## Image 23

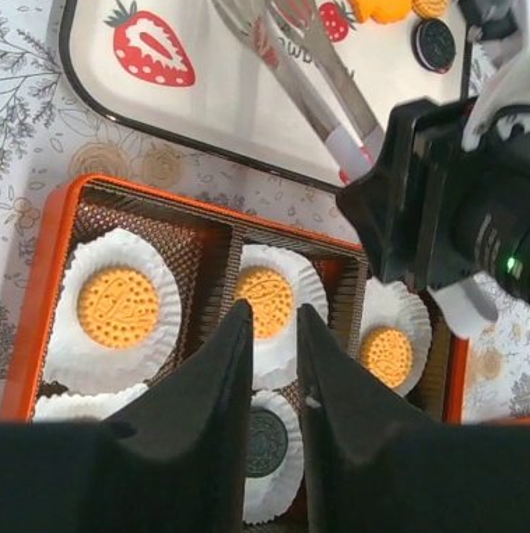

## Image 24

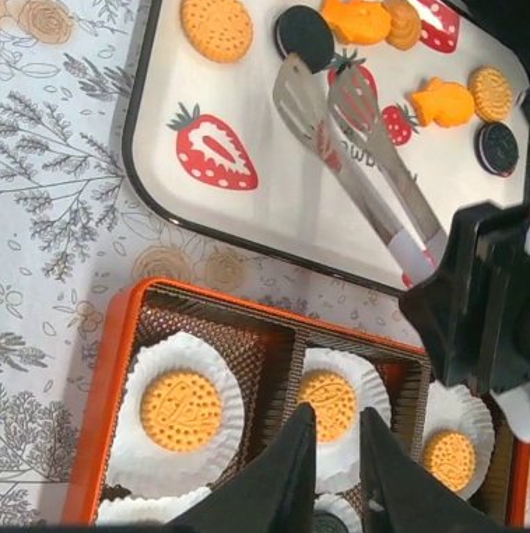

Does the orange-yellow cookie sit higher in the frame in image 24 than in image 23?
No.
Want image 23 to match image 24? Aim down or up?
Up.
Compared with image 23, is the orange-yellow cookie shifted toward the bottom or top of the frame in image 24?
Bottom.
